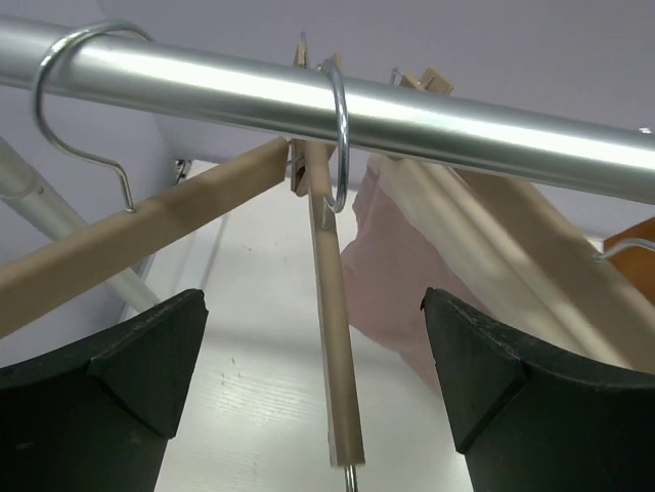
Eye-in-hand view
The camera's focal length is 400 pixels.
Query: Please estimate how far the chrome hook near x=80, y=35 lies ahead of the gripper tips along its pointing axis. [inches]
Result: 1.4
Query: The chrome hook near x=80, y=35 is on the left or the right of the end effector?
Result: left
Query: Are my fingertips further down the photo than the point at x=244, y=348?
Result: no
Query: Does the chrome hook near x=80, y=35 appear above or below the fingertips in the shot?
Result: above
